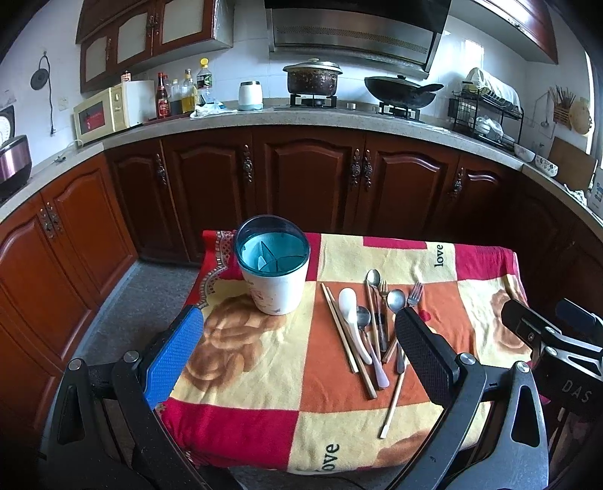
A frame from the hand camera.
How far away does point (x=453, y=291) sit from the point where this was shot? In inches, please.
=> 17.5 in.
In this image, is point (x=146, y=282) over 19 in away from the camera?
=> Yes.
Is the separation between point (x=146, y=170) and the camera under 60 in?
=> Yes.
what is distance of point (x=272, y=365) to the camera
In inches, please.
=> 12.9 in.
